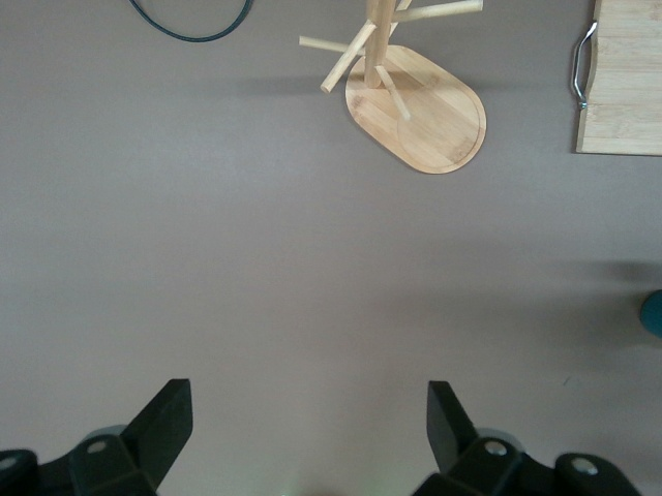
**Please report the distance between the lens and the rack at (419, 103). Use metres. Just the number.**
0.583

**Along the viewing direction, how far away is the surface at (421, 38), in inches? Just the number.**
22.7

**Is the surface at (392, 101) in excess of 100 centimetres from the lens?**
no

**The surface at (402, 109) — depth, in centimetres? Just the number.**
45.9

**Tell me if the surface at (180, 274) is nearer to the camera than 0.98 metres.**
yes

